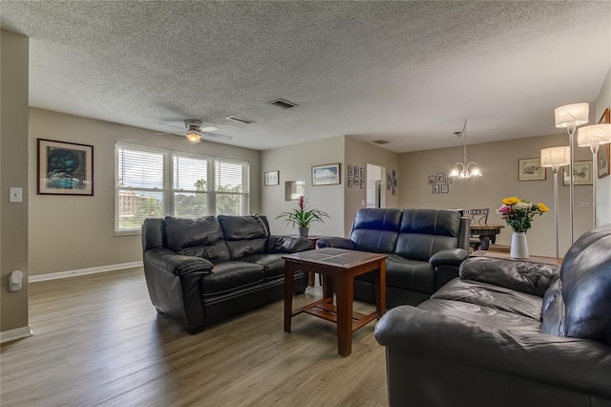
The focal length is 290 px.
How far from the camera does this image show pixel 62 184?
14.5 ft

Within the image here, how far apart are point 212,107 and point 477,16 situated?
3237 mm

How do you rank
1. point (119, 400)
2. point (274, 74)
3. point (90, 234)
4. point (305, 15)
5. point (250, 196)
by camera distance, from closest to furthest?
point (119, 400) → point (305, 15) → point (274, 74) → point (90, 234) → point (250, 196)

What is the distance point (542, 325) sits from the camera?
4.80ft

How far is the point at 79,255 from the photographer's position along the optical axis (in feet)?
15.0

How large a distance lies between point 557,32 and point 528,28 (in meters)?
0.28

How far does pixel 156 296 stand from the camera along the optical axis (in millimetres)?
2885

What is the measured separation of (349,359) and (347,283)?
534 mm

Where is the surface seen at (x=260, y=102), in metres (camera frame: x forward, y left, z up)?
(3.91, 0.61, 1.35)

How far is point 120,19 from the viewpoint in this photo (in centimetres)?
214

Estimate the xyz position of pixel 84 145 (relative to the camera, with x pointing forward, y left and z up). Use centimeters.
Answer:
(462, 351, 92)

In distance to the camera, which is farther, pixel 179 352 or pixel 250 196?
pixel 250 196

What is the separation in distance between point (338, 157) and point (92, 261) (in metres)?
4.67

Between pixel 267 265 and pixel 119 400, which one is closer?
pixel 119 400

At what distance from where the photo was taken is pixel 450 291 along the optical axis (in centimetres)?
206

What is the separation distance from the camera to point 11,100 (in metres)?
2.41

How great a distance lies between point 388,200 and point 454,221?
419 cm

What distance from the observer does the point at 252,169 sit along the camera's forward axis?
23.7 ft

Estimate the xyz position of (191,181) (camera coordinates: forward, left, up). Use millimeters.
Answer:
(6043, 2369, 466)

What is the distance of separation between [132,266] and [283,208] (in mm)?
3240

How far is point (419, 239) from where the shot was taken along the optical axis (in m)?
3.40

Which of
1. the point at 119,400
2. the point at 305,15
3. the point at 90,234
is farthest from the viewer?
the point at 90,234

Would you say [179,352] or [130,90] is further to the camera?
[130,90]
